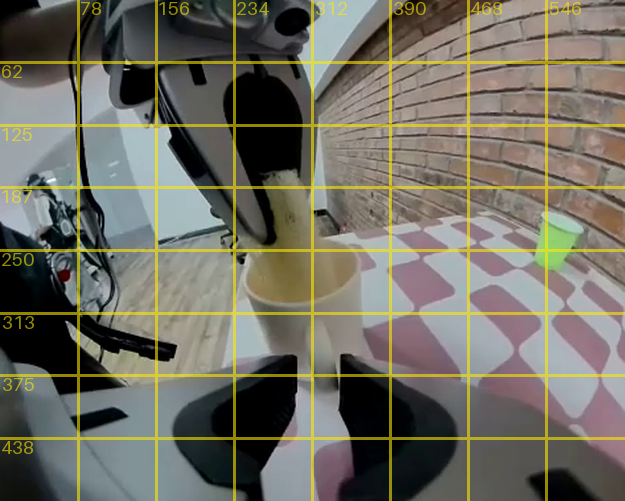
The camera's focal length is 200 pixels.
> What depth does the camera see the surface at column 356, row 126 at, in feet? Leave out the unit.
3.9
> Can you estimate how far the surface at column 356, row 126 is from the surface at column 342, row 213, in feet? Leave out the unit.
3.0
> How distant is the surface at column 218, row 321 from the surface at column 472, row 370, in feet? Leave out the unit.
4.9
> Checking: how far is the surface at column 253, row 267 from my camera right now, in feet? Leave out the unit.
0.5
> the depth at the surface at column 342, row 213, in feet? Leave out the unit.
6.5
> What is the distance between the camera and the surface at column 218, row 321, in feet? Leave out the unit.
4.3
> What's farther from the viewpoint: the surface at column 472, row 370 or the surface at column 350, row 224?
surface at column 350, row 224
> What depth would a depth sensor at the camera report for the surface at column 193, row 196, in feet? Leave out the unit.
8.1
